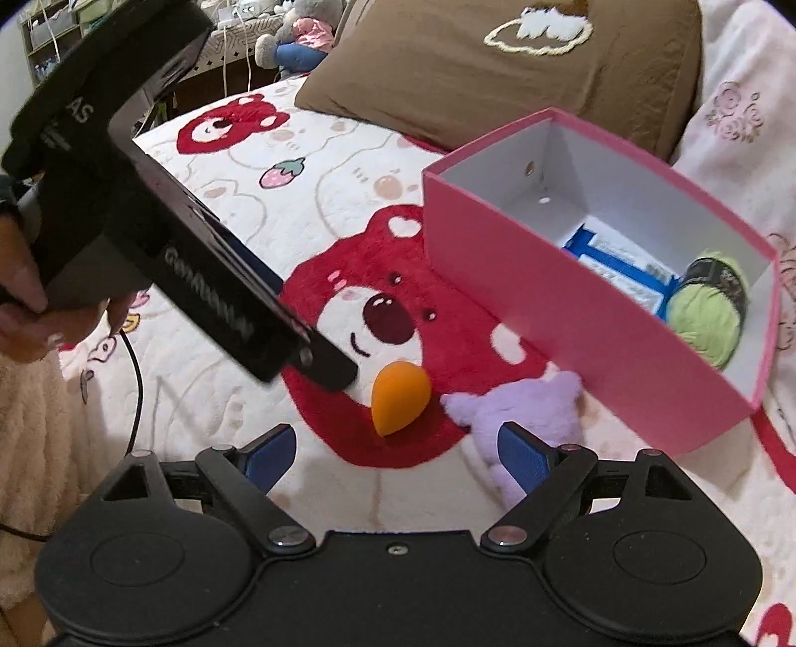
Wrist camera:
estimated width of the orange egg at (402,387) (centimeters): 4
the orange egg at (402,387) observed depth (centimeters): 24
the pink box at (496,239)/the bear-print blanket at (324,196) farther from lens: bear-print blanket
